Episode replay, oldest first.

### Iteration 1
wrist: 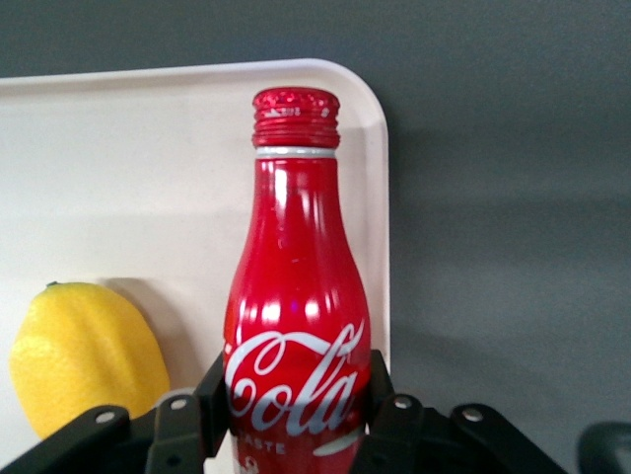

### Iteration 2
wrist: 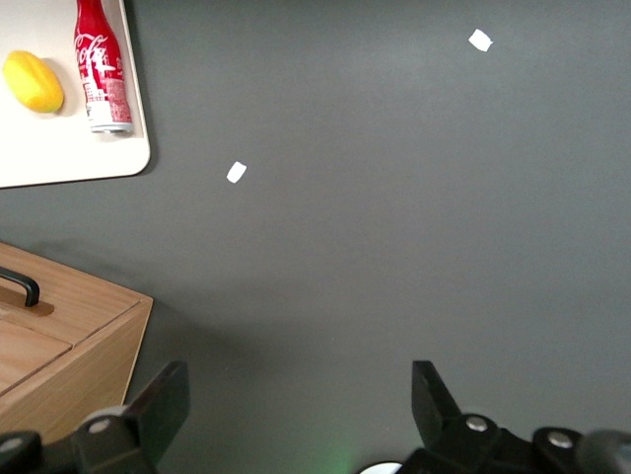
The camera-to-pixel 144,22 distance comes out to 51 centimetres.
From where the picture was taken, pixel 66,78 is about 53 centimetres away.
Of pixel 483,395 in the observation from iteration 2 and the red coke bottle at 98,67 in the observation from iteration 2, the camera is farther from pixel 483,395 in the observation from iteration 2.
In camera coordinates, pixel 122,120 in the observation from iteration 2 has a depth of 51 centimetres.
